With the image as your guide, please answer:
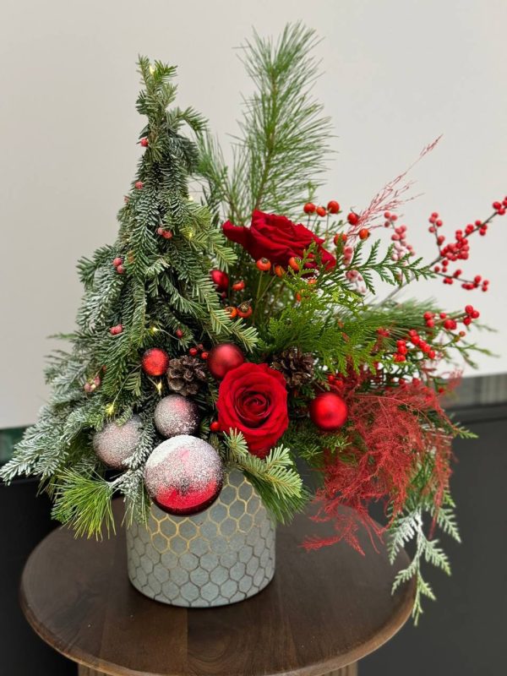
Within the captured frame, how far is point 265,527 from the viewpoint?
0.76 metres

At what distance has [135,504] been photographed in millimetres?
640

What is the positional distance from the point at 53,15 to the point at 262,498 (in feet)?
2.48

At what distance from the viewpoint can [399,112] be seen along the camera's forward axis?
3.96 feet

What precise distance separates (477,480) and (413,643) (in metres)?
0.33

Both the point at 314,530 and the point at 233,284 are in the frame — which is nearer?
the point at 233,284

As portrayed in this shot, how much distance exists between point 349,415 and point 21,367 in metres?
0.56

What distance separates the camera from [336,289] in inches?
25.8

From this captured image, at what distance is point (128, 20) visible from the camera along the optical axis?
1.03 m

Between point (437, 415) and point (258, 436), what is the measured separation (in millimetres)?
276

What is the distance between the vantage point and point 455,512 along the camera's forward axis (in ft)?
4.40

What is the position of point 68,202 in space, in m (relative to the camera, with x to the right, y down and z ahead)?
(-0.28, -0.20, 1.04)

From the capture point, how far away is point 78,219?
104cm

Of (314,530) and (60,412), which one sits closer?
(60,412)

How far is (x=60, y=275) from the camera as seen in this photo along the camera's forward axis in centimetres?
105

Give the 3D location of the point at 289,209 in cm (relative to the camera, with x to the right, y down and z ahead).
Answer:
(4, -15, 83)

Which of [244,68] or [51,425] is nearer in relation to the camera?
[51,425]

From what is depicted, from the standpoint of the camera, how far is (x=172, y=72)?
0.72m

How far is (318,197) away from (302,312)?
53 cm

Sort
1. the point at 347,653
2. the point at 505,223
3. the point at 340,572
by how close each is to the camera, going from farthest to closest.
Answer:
1. the point at 505,223
2. the point at 340,572
3. the point at 347,653

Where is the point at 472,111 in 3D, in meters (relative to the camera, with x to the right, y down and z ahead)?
(0.39, -0.41, 1.25)

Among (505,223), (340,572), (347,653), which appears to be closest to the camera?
(347,653)

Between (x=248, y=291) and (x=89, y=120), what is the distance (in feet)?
1.41
